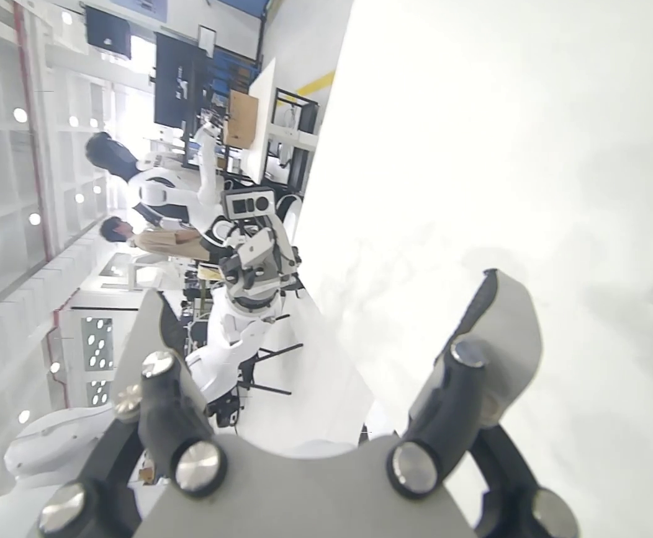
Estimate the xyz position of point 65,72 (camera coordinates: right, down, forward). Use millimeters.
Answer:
(-4312, -3240, 4509)

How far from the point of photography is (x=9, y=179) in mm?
4018

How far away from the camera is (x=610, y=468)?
0.17m

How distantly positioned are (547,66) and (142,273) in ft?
20.11

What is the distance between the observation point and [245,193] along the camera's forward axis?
0.35 metres

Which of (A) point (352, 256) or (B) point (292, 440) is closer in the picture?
(A) point (352, 256)

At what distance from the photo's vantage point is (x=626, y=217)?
7.20 inches

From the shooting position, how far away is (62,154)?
4848 mm

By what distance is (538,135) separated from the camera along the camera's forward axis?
0.23 metres

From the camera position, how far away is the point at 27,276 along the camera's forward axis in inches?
168.54

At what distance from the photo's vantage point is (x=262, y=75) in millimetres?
1603

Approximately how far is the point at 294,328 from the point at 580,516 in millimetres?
2579

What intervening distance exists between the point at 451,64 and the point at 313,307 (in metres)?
2.12

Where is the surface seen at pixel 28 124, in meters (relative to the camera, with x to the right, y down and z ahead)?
(-4.767, -2.305, 4.319)

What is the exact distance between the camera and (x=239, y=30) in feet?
14.76

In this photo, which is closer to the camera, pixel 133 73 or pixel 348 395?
pixel 348 395

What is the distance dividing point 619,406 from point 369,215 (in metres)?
0.33

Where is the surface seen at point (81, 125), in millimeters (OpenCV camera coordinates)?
(-4357, -2547, 4840)

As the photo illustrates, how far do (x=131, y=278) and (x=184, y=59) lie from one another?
3.71m

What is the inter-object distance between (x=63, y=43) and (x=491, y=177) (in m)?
6.77

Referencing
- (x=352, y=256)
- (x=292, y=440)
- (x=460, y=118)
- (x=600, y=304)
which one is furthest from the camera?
(x=292, y=440)

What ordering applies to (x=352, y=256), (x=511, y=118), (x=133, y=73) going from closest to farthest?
(x=511, y=118), (x=352, y=256), (x=133, y=73)

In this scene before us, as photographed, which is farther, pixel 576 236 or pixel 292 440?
pixel 292 440
